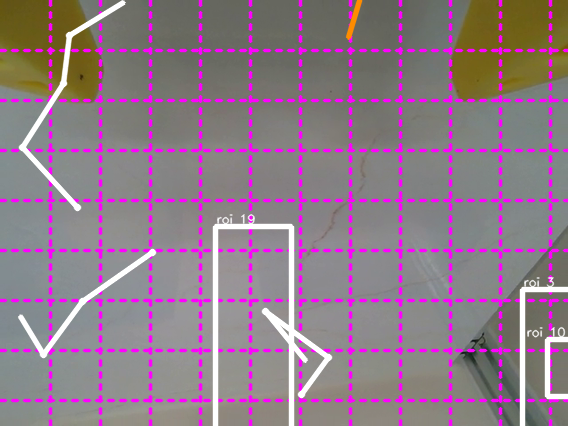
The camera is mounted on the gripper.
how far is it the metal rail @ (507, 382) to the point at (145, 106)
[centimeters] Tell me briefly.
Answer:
About 48.3 cm, straight-line.
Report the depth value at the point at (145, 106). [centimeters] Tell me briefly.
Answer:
It's 15.6 cm away.
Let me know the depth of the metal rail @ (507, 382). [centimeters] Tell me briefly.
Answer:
Maybe 41.0 cm.
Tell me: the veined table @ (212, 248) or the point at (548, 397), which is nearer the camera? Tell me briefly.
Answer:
The veined table @ (212, 248) is closer.
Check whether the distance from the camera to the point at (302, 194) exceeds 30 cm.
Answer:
no
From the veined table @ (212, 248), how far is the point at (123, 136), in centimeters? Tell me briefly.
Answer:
Somewhere around 8.8 cm.
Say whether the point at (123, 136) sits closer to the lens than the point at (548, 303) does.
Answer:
yes
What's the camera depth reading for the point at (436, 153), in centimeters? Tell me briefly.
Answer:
Looks like 20.1 cm.
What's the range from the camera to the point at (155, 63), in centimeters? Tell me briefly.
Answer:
Looks like 14.5 cm.
